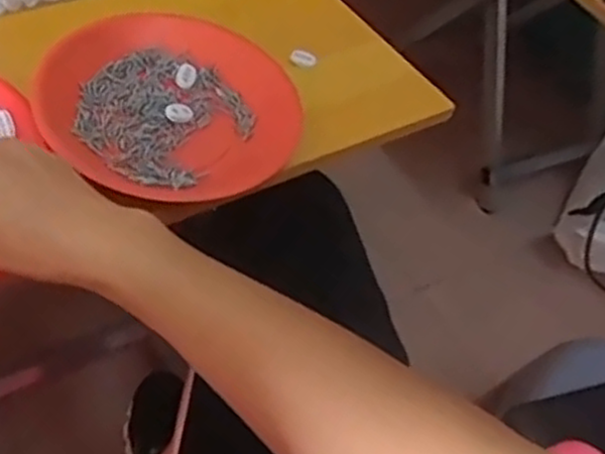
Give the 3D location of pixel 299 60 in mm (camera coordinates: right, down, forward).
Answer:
(-3, -140, 632)

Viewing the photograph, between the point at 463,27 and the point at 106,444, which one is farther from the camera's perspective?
the point at 463,27

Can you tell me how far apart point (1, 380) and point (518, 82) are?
3.359ft

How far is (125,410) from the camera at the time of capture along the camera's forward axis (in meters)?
0.91

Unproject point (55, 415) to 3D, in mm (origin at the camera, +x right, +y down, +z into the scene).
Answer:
(-295, 227, 877)

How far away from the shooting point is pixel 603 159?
4.123ft

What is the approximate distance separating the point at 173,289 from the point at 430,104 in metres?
0.35

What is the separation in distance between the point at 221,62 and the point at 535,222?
0.76 m

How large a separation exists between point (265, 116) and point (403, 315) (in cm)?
62.6

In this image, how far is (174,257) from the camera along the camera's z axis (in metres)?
0.38

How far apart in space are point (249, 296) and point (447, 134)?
86.7cm

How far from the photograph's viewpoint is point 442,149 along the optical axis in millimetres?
1204

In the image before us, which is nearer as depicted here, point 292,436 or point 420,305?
point 292,436

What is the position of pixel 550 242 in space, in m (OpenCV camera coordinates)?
(0.357, 0.019, 1.224)

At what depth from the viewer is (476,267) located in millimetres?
1220

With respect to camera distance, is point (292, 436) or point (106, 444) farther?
point (106, 444)

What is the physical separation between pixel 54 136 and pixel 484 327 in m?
0.86

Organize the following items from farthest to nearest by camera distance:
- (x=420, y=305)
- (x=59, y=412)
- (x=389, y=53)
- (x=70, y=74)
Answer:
(x=420, y=305) → (x=59, y=412) → (x=389, y=53) → (x=70, y=74)

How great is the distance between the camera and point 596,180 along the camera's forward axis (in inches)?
49.53

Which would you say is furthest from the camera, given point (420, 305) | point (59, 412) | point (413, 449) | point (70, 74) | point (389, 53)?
point (420, 305)

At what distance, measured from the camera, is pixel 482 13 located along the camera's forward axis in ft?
3.75

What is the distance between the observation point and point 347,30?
2.223ft

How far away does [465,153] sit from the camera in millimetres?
1208
